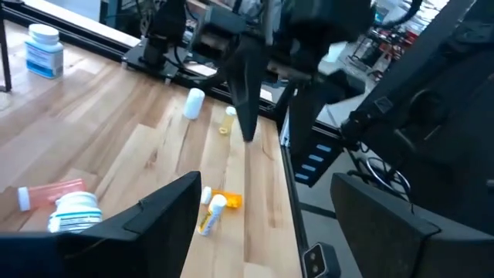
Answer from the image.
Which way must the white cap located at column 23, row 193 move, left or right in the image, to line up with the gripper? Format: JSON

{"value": "right"}

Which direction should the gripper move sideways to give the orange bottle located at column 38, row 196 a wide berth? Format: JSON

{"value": "right"}

